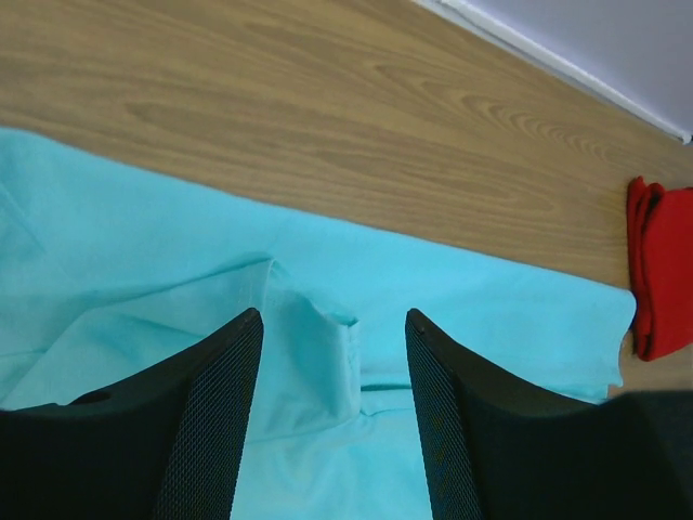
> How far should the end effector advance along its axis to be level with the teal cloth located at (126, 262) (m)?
I'd say 0.063 metres.
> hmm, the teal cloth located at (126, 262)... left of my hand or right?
Hmm, left.
